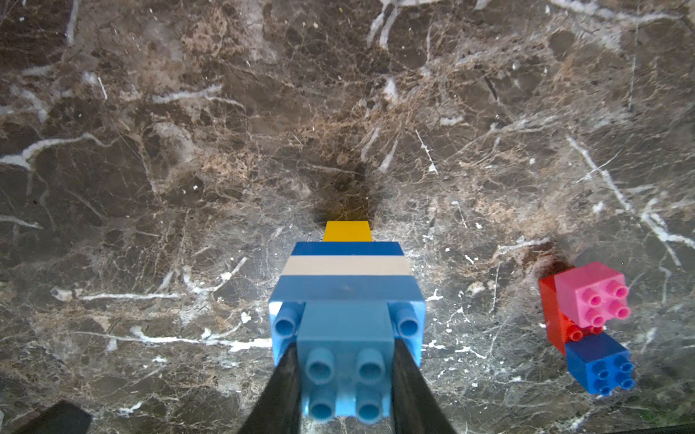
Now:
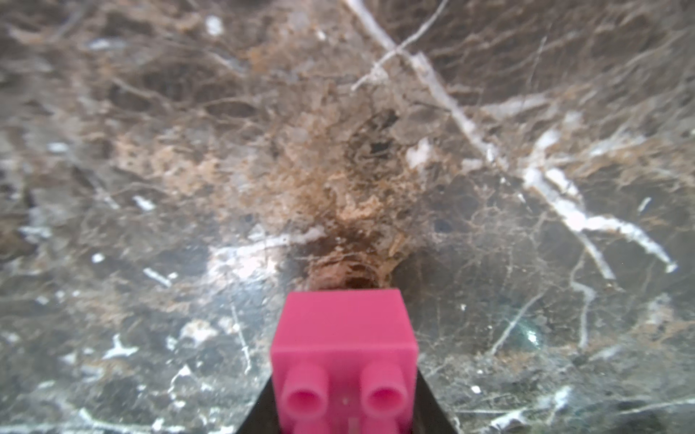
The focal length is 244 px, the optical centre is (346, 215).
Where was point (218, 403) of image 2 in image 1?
[468, 330]
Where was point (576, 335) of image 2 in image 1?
[660, 296]
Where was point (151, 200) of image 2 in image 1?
[481, 224]
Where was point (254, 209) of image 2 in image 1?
[523, 229]
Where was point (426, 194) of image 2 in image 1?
[598, 223]
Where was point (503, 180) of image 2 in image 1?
[632, 218]
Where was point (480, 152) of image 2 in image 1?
[623, 206]
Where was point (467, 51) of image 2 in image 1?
[624, 169]
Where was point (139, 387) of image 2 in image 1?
[433, 319]
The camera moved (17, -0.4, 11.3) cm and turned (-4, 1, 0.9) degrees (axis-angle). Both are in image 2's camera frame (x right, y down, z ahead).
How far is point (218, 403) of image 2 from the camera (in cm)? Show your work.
Same point in image 1: (468, 330)
Lens distortion: small, but non-square pixels can throw off triangulation
Depth by eye ≈ 11.6 cm
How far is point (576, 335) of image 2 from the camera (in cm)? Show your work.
Same point in image 1: (660, 296)
Lens distortion: small, but non-square pixels can throw off triangulation
Depth by eye ≈ 11.0 cm
